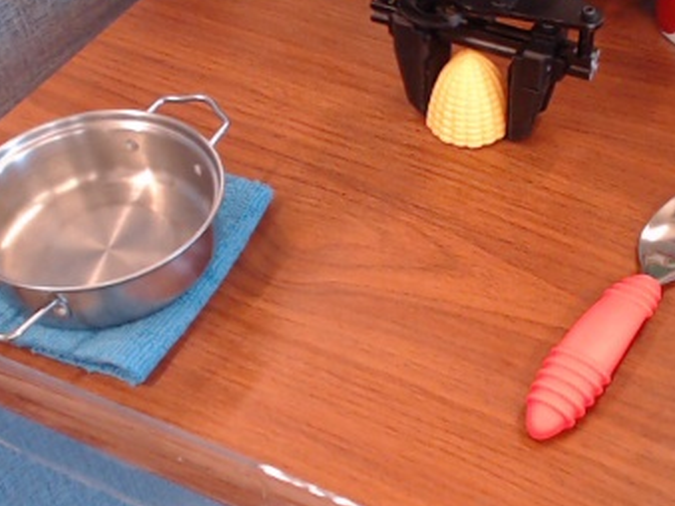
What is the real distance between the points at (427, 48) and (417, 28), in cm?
1.6
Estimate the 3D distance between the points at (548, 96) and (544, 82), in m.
0.035
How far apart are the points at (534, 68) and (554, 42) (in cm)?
1.3
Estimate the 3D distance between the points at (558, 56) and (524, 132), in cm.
4.1
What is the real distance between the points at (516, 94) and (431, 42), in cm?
4.6
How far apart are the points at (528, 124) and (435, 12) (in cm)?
6.2
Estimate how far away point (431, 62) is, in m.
0.532
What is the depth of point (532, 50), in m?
0.493
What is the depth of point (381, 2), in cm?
51.9
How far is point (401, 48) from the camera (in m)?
0.519
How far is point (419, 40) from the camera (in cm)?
51.2
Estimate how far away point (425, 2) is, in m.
0.514
